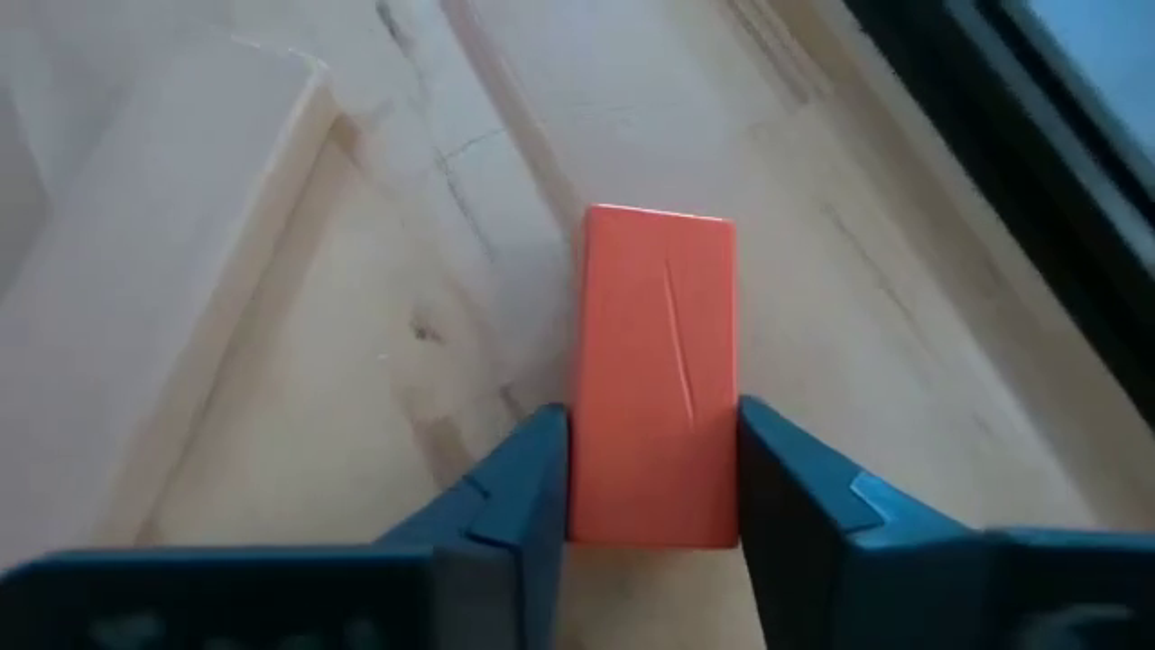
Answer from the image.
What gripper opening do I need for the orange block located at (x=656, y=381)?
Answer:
roughly 2.7 cm
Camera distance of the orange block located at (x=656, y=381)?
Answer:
roughly 9.7 cm
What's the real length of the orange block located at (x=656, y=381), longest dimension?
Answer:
roughly 5.6 cm
